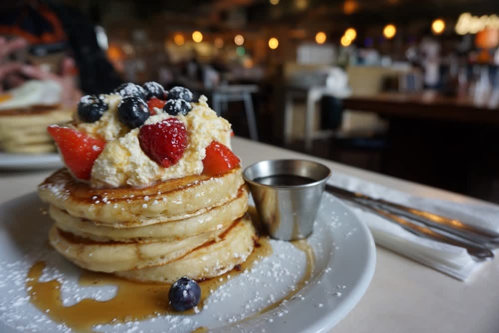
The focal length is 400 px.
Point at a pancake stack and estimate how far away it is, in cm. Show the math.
Position in the image: (152, 226)
Endpoints: (55, 222), (254, 229)
Apparent size = sqrt((254 - 55)^2 + (229 - 222)^2) = 199 px
Real size ≈ 12.8 cm
Distance = focal length * real size / apparent size = 400 * 12.8 / 199 = 25.7 cm
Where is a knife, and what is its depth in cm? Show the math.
Position in the image: (431, 233)
Endpoints: (352, 201), (492, 257)
Apparent size = sqrt((492 - 352)^2 + (257 - 201)^2) = 151 px
Real size ≈ 11.0 cm
Distance = focal length * real size / apparent size = 400 * 11.0 / 151 = 29.1 cm
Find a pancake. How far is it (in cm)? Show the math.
Position in the image: (139, 198)
Endpoints: (44, 201), (237, 193)
Apparent size = sqrt((237 - 44)^2 + (201 - 193)^2) = 193 px
Real size ≈ 12.1 cm
Distance = focal length * real size / apparent size = 400 * 12.1 / 193 = 25.1 cm
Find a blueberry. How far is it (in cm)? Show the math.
Position in the image: (184, 294)
Endpoints: (173, 308), (195, 281)
Apparent size = sqrt((195 - 173)^2 + (308 - 281)^2) = 35 px
Real size ≈ 2.0 cm
Distance = focal length * real size / apparent size = 400 * 2.0 / 35 = 22.9 cm
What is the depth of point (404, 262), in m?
0.28
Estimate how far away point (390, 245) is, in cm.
29.4
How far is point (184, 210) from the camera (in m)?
0.25
